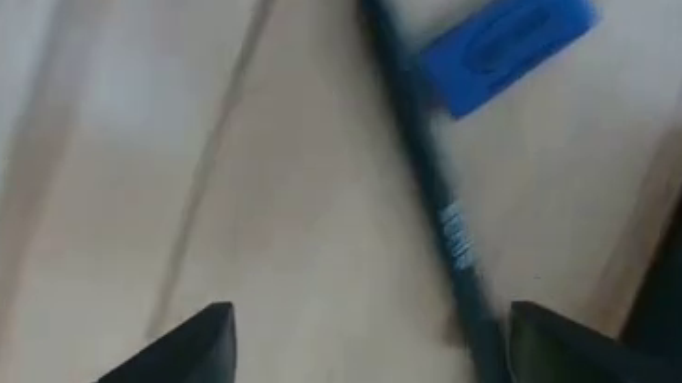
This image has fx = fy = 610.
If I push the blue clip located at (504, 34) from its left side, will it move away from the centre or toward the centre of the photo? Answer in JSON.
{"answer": "away from the centre"}
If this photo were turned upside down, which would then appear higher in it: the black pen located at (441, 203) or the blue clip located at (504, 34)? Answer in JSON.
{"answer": "the black pen"}
